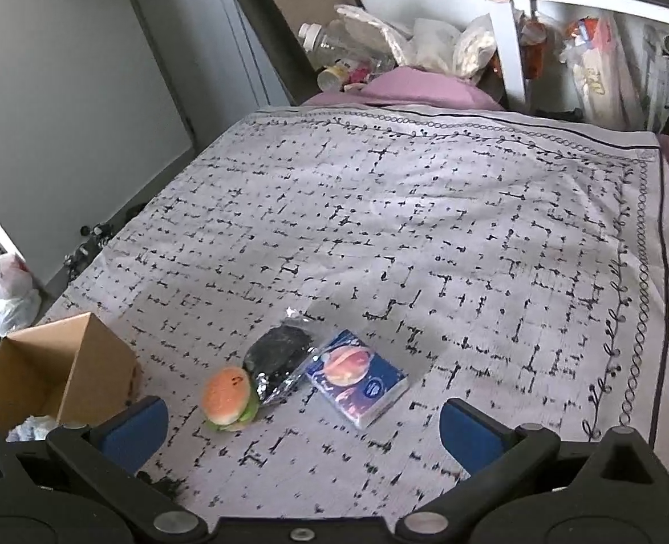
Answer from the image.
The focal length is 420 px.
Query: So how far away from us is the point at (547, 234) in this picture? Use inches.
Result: 16.4 inches
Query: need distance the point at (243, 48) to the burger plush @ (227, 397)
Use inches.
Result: 54.2 inches
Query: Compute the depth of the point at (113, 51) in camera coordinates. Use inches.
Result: 52.9 inches
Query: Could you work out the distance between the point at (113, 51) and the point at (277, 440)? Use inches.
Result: 64.9 inches
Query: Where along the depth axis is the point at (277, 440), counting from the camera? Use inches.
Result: 12.7 inches
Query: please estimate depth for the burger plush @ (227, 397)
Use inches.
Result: 12.9 inches
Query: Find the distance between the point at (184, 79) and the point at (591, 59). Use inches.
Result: 58.5 inches
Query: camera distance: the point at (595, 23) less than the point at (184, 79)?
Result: Yes
